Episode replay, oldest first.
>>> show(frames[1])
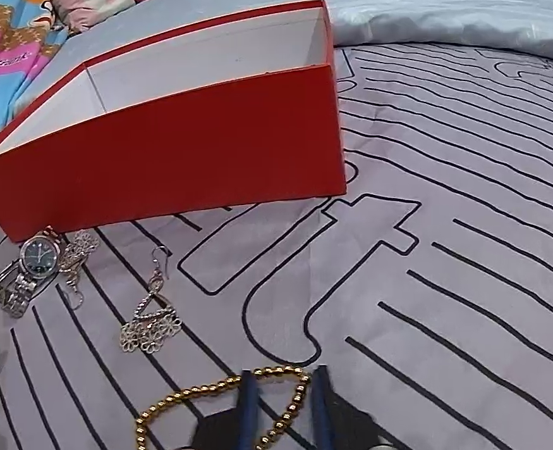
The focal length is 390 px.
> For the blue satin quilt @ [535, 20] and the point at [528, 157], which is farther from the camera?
blue satin quilt @ [535, 20]
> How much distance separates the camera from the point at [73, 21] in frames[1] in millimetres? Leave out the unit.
772
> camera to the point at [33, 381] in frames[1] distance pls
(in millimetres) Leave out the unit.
144
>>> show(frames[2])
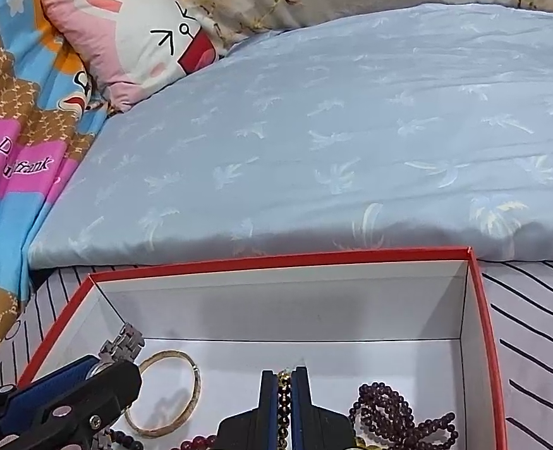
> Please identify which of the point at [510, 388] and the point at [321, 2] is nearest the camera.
point at [510, 388]
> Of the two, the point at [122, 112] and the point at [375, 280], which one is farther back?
point at [122, 112]
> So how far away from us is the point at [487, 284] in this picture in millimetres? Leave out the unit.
215
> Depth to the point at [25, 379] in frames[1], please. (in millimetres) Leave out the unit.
146
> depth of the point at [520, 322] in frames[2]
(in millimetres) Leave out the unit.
186
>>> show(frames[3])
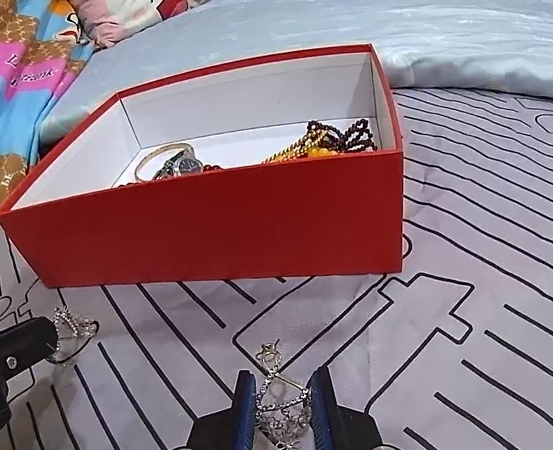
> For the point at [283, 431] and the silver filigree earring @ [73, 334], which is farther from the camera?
silver filigree earring @ [73, 334]
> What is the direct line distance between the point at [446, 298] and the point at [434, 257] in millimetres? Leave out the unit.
26
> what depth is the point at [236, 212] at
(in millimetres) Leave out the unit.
169
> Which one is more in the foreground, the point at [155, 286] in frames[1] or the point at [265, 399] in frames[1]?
point at [265, 399] in frames[1]
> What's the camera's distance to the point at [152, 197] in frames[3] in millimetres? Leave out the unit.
168
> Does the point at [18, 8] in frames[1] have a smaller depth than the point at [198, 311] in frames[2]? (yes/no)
No.
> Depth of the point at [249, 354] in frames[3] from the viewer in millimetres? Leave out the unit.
165
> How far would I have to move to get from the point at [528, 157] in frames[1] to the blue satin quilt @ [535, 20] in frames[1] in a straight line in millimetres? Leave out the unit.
260
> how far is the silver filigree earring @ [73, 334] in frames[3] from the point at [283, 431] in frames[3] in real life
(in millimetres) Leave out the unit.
136
